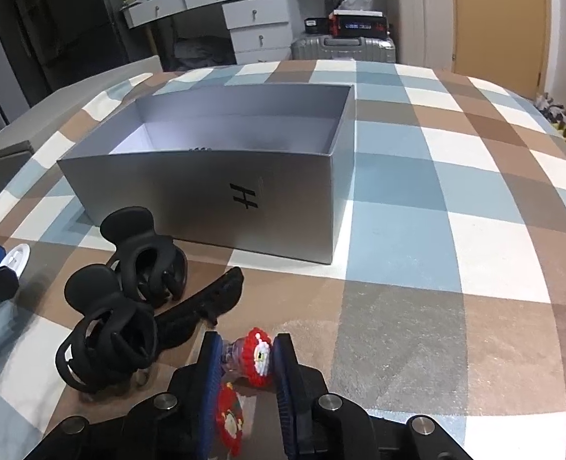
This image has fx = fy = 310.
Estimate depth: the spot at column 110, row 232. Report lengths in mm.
That's 145 mm.

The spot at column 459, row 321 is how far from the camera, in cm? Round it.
Looks like 13 cm.

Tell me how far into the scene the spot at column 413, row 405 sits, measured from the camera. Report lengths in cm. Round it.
About 10 cm.

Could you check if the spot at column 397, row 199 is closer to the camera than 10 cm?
No.

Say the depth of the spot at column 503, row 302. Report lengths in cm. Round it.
The spot at column 503, row 302 sits about 13 cm away.

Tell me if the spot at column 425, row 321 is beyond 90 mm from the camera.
Yes.

